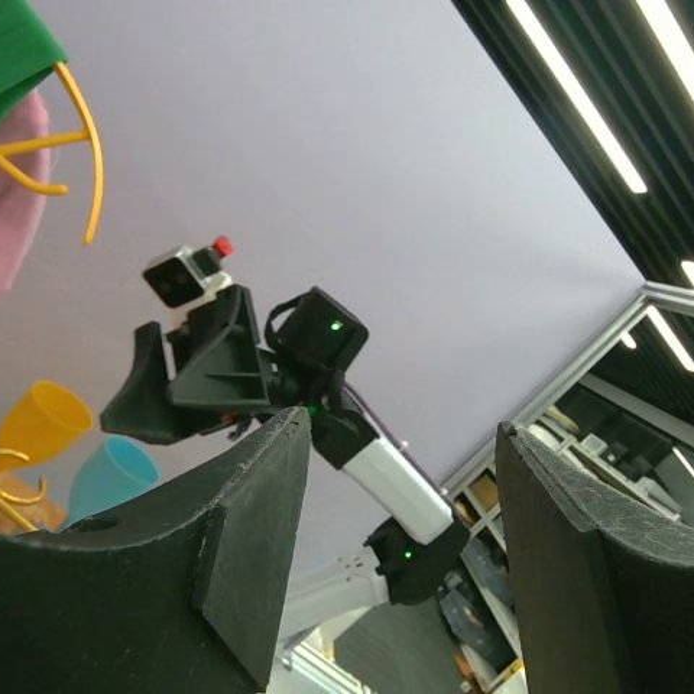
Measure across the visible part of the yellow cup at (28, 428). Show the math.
Physical size ≈ 7.2 cm
Edges: (11, 411), (54, 454)
Size in the image = sqrt((54 - 11)^2 + (454 - 411)^2) = 61 px
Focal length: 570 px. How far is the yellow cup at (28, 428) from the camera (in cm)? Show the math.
Distance from the camera = focal length * physical size / size in the image = 570 * 7.2 / 61 = 67.3 cm
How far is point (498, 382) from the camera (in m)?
0.995
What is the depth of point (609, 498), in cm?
9.1
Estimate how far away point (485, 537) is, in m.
5.209
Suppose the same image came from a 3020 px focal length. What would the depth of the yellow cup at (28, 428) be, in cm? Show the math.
Distance from the camera = focal length * physical size / size in the image = 3020 * 7.2 / 61 = 356.5 cm
